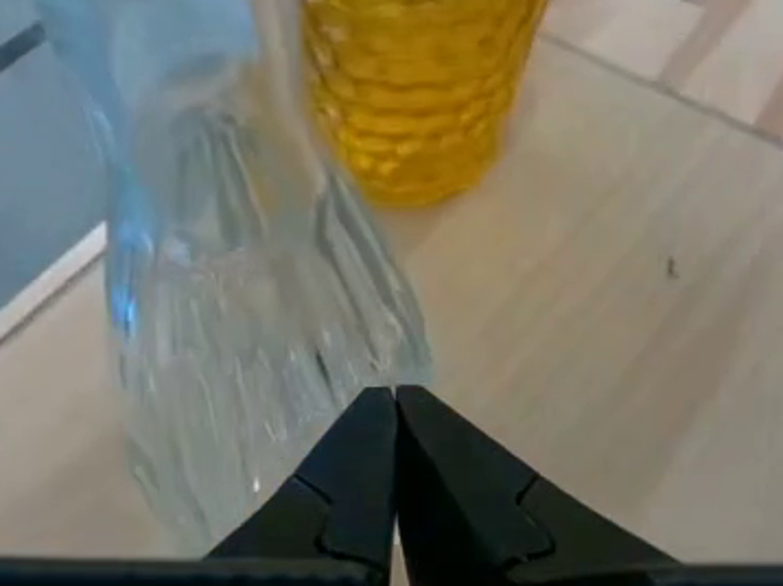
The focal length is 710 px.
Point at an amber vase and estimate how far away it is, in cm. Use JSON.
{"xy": [429, 49], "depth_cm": 16.0}
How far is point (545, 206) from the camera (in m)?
0.209
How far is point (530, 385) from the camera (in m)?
0.180
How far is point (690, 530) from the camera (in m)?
0.160
